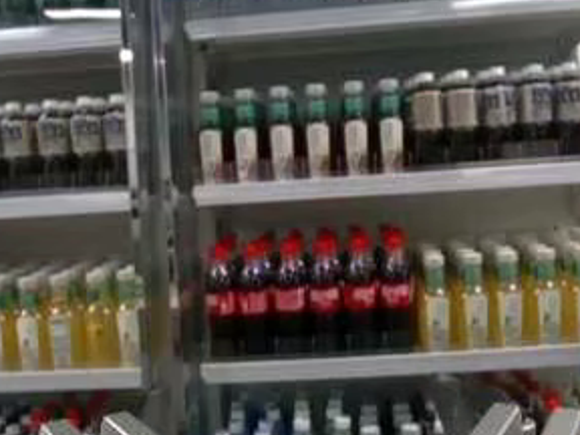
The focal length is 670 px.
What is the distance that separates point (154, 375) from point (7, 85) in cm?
84.6

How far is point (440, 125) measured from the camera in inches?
52.56

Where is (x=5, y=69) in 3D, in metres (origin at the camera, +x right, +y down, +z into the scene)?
(-0.657, -0.340, 1.549)

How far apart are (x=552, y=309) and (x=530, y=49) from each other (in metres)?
0.662

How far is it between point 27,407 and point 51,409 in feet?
0.558

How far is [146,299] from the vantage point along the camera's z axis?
1.236 m

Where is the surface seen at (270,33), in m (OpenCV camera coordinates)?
(-0.039, -0.369, 1.361)

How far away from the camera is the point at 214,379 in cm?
130.1

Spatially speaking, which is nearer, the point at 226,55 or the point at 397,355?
the point at 397,355

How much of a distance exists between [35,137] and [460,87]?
2.880 feet

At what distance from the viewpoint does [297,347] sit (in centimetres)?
132.9

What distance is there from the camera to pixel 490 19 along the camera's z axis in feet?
4.483

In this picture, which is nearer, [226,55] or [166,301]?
[166,301]

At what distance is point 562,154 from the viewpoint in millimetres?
1327

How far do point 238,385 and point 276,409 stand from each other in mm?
122

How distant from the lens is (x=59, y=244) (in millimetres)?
1650

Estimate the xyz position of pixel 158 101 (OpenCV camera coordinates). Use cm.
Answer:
(-24.4, -21.3, 124.4)

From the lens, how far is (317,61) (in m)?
1.593

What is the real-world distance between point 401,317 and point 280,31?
61.8 cm

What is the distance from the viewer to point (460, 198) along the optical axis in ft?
5.263

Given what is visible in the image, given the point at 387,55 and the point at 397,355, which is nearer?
the point at 397,355
